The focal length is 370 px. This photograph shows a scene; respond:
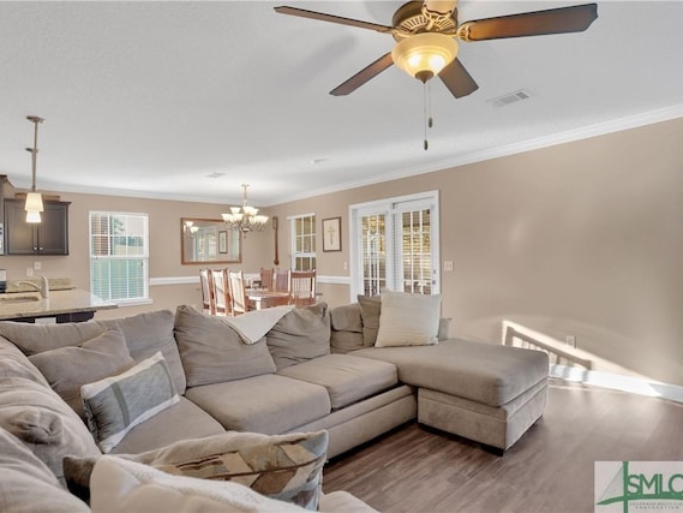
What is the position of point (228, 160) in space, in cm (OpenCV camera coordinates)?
(-143, -122, 465)

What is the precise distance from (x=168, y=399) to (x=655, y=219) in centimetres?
410

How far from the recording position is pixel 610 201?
357 centimetres

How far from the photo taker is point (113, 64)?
7.52ft

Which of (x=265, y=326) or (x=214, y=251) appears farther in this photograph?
(x=214, y=251)

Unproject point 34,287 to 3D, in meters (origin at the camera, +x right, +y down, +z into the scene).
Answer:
(-3.99, 0.41, 4.71)

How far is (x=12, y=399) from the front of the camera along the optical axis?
3.32ft

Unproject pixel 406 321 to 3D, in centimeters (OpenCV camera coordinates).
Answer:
(56, 57, 325)

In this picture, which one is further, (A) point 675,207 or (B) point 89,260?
(B) point 89,260

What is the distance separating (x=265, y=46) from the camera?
2.16 metres

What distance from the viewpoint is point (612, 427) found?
275cm

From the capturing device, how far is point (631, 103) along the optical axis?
10.4 feet

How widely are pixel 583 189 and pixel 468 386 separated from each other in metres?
2.54

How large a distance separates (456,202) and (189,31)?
3624mm

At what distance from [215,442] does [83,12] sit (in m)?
2.16

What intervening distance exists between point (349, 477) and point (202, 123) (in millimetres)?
3066

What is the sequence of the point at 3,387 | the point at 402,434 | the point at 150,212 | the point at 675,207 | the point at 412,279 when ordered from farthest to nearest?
the point at 150,212 > the point at 412,279 > the point at 675,207 > the point at 402,434 > the point at 3,387

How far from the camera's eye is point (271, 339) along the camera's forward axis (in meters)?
2.80

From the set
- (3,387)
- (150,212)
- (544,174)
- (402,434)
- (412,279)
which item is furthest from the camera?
(150,212)

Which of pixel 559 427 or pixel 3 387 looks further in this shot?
pixel 559 427

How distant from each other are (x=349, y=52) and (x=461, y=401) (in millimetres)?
2368

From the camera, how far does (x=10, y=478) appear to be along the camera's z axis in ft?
2.03

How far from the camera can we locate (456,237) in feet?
15.6
